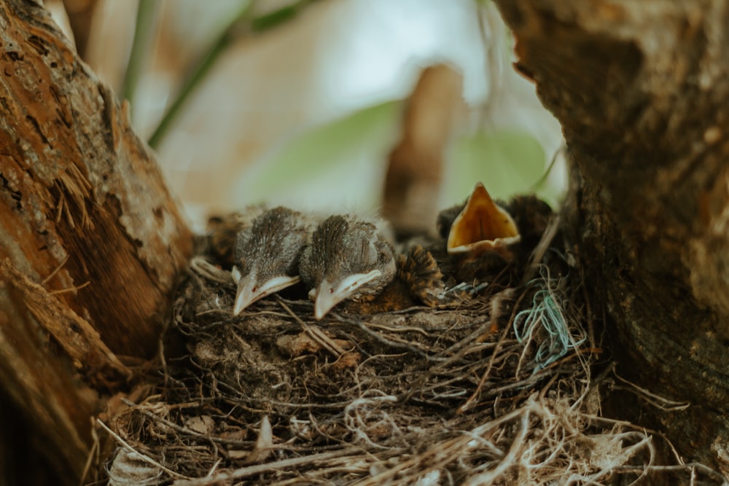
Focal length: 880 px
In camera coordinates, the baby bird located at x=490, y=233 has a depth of 31.2 centimeters.
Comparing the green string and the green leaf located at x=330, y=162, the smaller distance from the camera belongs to the green string.
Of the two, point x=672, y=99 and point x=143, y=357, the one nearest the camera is point x=672, y=99.
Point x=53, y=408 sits 28.2 centimeters from the camera.
